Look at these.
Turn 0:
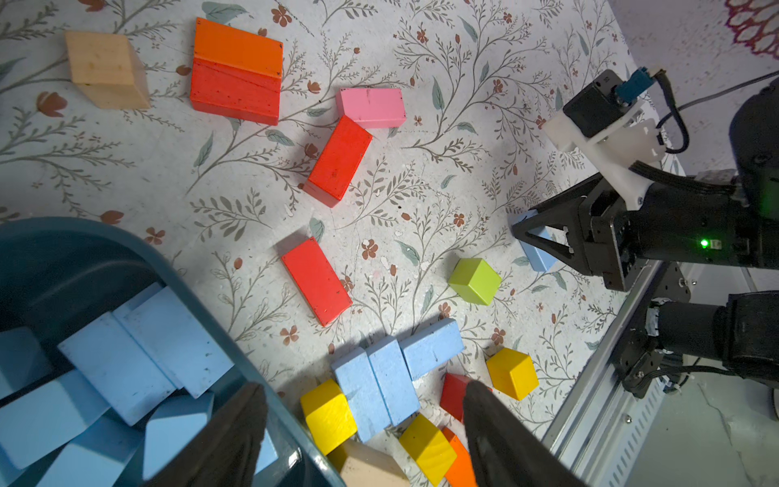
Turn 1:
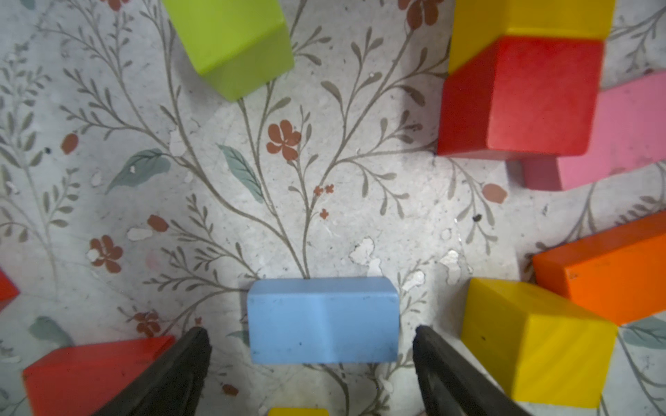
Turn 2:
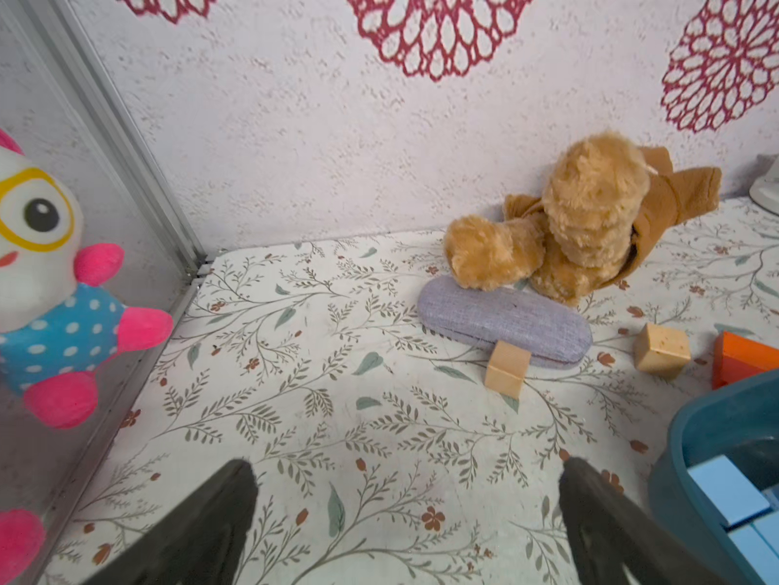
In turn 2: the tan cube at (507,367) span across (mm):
29
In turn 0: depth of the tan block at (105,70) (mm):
157
